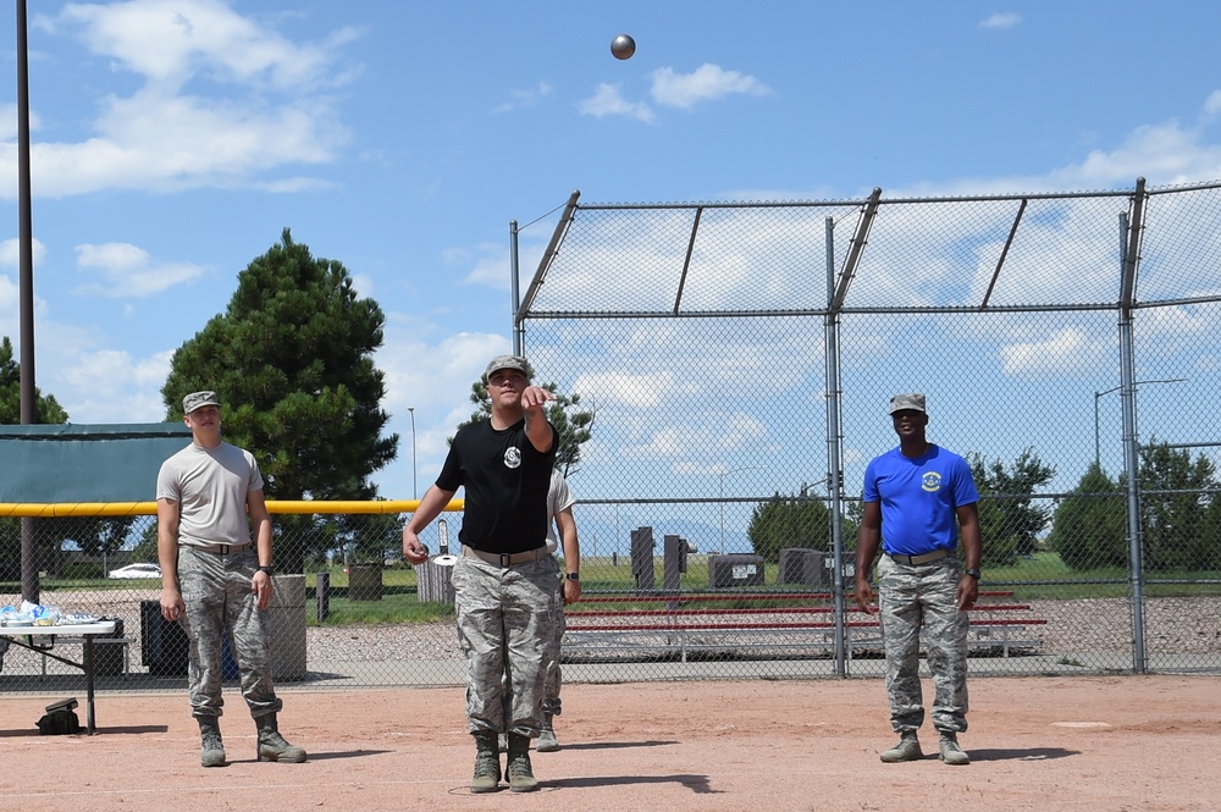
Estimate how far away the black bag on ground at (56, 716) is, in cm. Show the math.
Opposite edges: (36, 722), (79, 722)
Physical span ≈ 28.5 cm
Apparent span = 79 - 36 = 43 px
Focal length ≈ 1400 px
Depth = focal length × physical span / apparent span = 1400 × 28.5 / 43 = 927.9 cm
